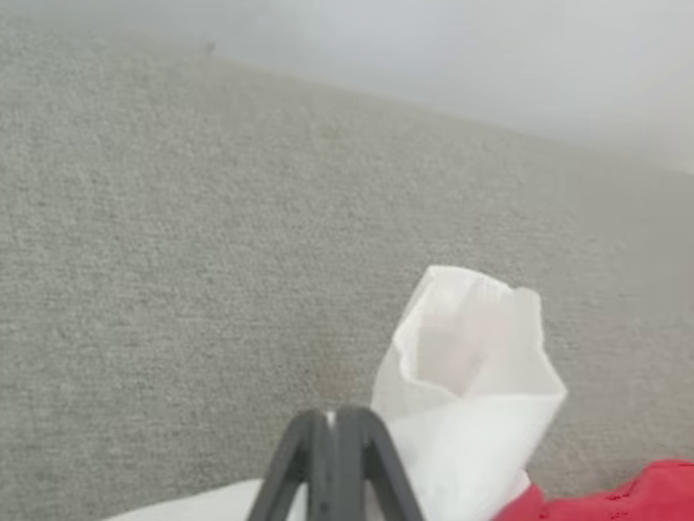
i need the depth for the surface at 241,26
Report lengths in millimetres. ~480 mm
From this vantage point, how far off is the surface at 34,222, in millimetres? ~196 mm
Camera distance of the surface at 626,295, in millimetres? ~332 mm
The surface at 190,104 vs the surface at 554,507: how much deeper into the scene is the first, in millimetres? ~45 mm
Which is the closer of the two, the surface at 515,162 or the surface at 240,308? the surface at 240,308
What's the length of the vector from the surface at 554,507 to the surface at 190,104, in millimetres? ~172 mm
